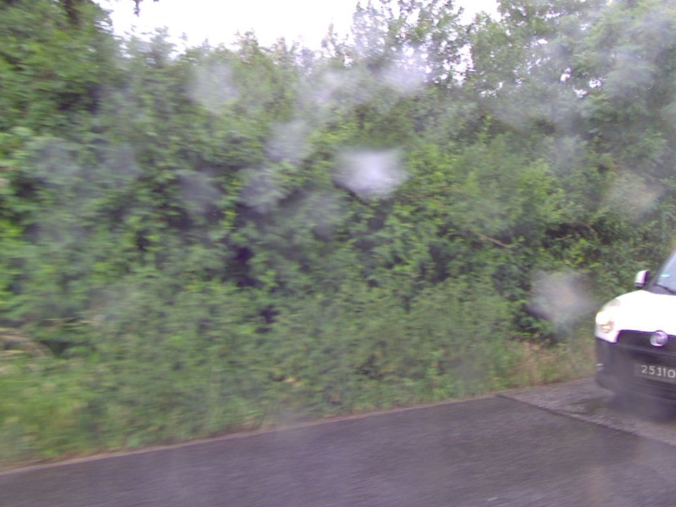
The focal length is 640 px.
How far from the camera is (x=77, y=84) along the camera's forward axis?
650 centimetres

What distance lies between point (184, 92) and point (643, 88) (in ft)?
27.3

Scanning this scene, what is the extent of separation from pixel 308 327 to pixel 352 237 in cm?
141

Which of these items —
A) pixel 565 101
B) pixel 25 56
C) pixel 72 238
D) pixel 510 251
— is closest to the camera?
pixel 72 238

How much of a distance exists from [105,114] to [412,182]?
326 cm

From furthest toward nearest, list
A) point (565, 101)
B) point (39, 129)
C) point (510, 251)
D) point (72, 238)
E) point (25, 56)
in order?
1. point (565, 101)
2. point (510, 251)
3. point (25, 56)
4. point (39, 129)
5. point (72, 238)

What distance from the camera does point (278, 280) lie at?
6.13 m

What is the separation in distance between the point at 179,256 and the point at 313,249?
1.42 metres

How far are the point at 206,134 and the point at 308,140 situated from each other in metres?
1.16

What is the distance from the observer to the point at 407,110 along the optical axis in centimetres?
956

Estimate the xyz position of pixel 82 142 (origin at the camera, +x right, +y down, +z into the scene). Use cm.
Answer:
(-246, -103, 601)

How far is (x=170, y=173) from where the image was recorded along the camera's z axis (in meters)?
5.78

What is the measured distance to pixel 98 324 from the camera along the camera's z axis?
4.94m

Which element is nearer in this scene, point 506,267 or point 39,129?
point 39,129

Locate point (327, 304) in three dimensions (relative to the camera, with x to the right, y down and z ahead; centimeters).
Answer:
(-11, 49, 632)

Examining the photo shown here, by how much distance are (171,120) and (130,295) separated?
5.83 feet

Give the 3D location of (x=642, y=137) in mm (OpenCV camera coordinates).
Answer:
(4640, -1707, 9892)

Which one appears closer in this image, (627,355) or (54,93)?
(627,355)

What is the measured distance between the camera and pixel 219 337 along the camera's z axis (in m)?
5.39

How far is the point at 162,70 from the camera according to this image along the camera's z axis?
6287 millimetres

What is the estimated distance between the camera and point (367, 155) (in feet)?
24.4

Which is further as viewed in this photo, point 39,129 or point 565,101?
point 565,101

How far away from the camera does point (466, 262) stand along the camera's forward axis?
737 cm
